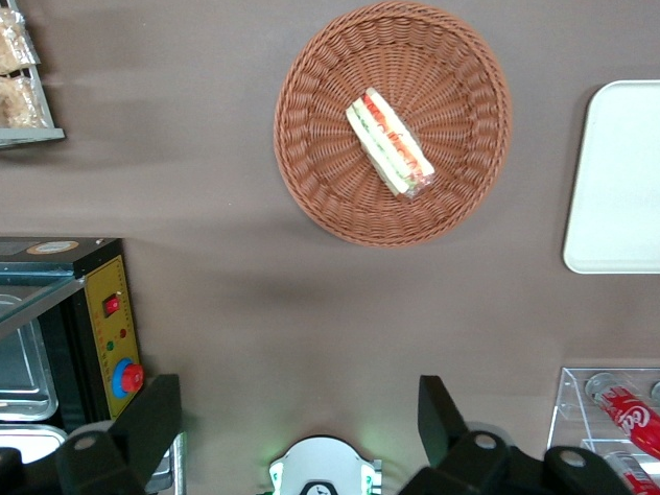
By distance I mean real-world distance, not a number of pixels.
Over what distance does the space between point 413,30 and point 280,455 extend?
706 mm

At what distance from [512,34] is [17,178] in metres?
0.715

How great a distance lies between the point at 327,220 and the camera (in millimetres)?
544

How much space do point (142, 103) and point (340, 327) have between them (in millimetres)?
435

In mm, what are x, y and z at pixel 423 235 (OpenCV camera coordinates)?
(126, -16, 544)

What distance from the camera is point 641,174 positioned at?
22.04 inches

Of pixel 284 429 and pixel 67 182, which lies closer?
pixel 67 182

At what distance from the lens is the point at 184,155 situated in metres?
0.575

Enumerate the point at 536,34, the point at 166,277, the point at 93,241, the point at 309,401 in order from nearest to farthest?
the point at 536,34
the point at 93,241
the point at 166,277
the point at 309,401

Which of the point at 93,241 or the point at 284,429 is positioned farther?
the point at 284,429

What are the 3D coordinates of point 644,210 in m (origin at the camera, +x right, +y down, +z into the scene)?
(0.451, -0.053, 0.574)

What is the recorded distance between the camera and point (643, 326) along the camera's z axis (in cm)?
62.8

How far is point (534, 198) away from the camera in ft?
1.889

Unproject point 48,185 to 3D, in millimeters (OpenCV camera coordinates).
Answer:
(-413, -91, 595)

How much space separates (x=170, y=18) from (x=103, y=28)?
0.296 ft

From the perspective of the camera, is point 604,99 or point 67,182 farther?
point 67,182

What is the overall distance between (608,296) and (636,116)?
26.2 cm

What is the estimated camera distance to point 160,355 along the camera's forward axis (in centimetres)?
67.3

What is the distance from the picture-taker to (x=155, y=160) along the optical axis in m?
0.579

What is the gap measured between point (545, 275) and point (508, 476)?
587mm

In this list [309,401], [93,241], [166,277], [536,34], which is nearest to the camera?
[536,34]

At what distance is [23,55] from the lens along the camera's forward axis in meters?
0.515

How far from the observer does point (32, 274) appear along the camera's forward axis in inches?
19.51
